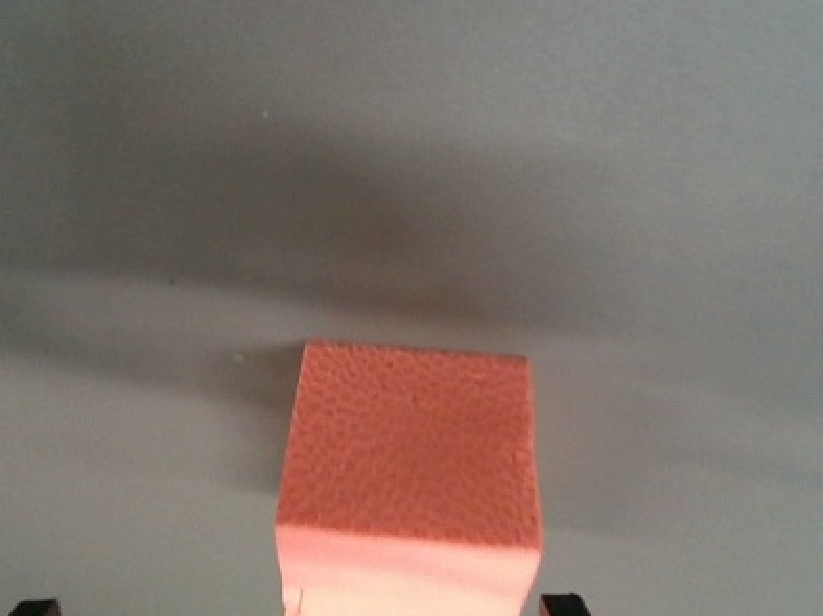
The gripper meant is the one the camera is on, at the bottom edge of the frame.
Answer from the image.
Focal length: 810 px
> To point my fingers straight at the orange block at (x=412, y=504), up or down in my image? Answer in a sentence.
To line up on the orange block at (x=412, y=504), the camera view shows the gripper should go up.
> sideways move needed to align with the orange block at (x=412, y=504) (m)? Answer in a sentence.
Compared with the fingertips, the orange block at (x=412, y=504) sits off to the side by 0.02m to the right.
